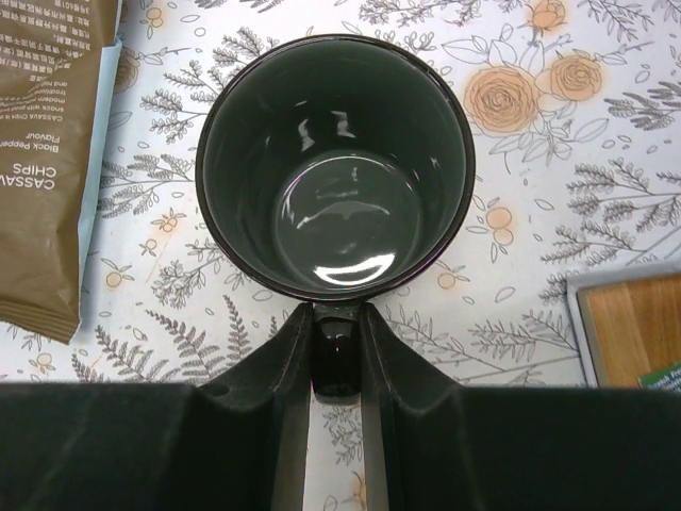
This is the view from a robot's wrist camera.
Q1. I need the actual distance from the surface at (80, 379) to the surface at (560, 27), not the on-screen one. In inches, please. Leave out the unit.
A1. 12.6

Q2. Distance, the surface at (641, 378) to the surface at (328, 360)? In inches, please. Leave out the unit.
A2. 5.9

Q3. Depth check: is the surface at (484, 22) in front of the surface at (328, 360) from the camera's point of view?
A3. no

